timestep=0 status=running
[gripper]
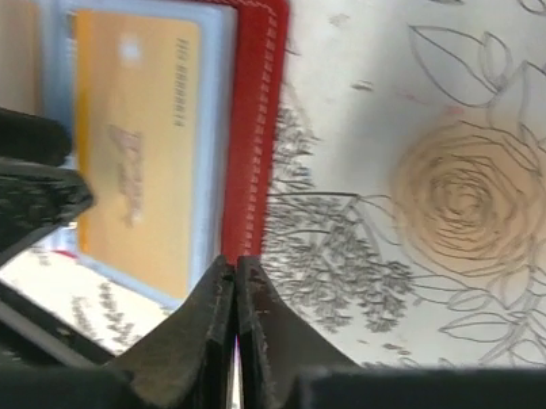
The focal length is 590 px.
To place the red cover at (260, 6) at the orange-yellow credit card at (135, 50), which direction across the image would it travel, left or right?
left
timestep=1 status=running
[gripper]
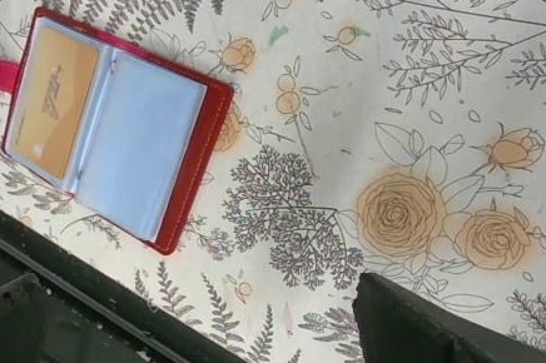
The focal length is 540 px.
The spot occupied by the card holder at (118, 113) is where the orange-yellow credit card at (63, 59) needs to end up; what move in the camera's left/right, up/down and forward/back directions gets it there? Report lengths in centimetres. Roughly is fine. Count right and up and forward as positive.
(4, -4, -2)
